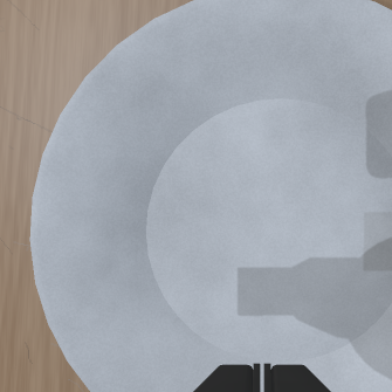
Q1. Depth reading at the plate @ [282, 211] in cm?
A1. The camera is 25.7 centimetres from the plate @ [282, 211].

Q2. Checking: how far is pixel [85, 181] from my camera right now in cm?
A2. Approximately 25.3 centimetres.

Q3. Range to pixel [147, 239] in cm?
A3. Pixel [147, 239] sits about 26.4 centimetres away.

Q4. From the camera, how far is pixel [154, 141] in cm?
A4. Pixel [154, 141] sits about 25.4 centimetres away.

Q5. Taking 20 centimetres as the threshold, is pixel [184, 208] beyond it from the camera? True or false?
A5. True.

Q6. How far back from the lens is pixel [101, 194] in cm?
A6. About 25.5 centimetres.

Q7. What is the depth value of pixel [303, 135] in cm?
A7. I'd say 25.2 centimetres.

